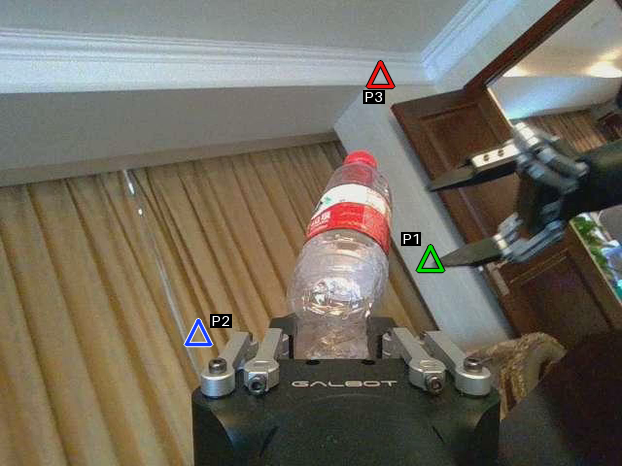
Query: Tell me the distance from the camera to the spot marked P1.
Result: ~2.3 meters
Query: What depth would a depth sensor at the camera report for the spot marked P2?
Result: ~2.1 meters
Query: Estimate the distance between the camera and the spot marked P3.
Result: ~2.5 meters
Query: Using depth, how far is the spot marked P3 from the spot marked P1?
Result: ~1.3 meters
